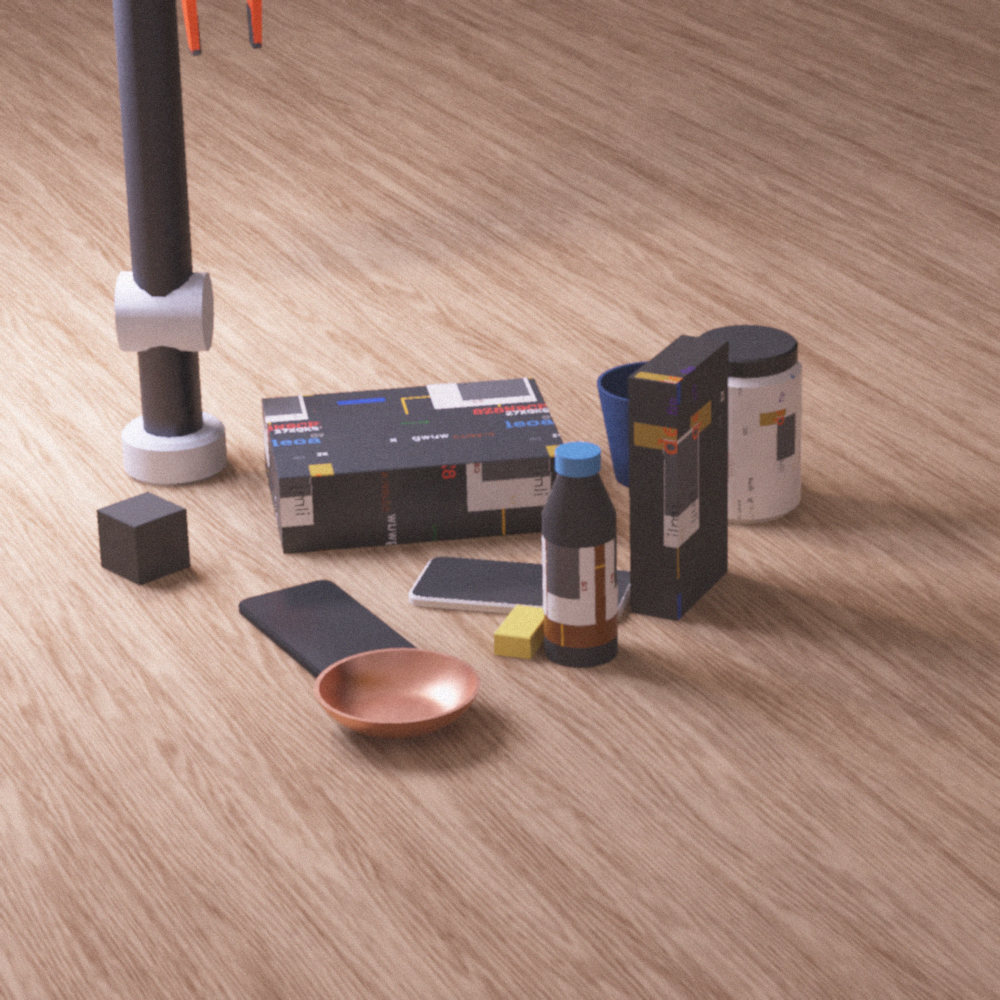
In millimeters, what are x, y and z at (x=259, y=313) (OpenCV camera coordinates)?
(-212, -165, 2735)

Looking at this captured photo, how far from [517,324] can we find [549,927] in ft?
3.301

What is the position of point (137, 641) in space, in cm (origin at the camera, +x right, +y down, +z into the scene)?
(-24.9, 9.7, 212.7)

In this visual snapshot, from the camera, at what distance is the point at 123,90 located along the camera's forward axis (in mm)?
2283

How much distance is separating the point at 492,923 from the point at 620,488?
63.8 cm

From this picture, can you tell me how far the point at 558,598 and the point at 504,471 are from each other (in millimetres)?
219

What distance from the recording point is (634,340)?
2648 mm

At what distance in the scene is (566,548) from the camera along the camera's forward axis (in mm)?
2039

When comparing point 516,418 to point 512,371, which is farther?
point 512,371

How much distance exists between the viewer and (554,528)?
2.039 m

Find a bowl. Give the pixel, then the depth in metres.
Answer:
(397, 691), 2.035 metres

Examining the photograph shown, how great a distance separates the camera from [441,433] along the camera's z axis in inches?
90.64

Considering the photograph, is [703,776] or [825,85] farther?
[825,85]

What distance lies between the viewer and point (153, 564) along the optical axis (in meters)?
2.214

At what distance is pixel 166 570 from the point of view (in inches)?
87.55

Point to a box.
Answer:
(409, 464)

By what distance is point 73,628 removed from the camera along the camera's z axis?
2149 mm

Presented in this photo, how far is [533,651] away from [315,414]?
34.5cm

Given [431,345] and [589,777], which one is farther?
[431,345]
